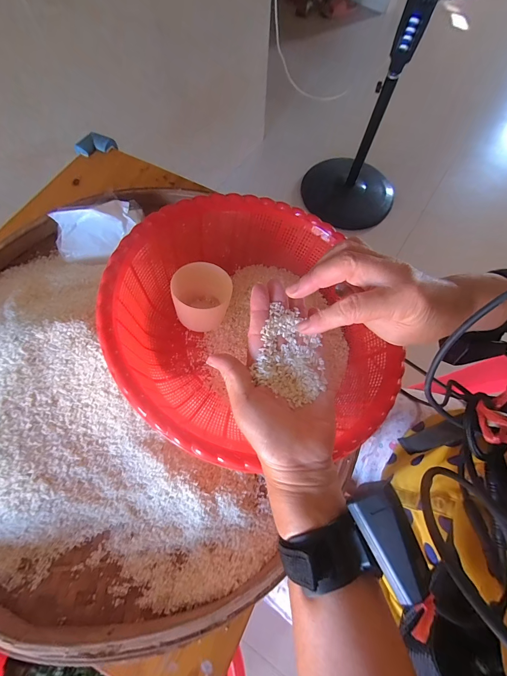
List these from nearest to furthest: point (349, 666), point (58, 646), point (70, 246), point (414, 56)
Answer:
1. point (349, 666)
2. point (58, 646)
3. point (70, 246)
4. point (414, 56)

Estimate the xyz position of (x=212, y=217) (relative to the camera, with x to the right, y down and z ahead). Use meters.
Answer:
(-0.060, -0.176, 0.437)

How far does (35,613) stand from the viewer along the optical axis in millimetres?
357

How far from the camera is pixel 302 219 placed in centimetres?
45.2

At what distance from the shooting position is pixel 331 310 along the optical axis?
241 mm

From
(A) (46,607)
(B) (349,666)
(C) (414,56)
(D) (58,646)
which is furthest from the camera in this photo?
(C) (414,56)

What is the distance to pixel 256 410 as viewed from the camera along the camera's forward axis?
9.53 inches

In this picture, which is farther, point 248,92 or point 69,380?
point 248,92

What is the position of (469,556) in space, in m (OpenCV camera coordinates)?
(0.191, 0.193, 0.264)

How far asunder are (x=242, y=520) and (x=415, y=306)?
33.7 centimetres

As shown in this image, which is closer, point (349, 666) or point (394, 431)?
point (349, 666)

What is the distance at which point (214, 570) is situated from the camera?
36.8cm

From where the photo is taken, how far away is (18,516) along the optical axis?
370mm

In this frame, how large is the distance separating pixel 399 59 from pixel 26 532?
5.728ft

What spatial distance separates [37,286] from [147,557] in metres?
0.418

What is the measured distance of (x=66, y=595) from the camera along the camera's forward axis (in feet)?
1.207

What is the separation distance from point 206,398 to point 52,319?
220mm

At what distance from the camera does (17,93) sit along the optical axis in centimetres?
61.4

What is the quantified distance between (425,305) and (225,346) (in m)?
0.262

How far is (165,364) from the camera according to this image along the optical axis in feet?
1.328

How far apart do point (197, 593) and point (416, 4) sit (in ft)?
5.349

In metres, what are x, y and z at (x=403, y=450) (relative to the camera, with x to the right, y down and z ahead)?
(0.212, 0.159, 0.423)

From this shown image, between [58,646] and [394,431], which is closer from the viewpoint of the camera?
[58,646]
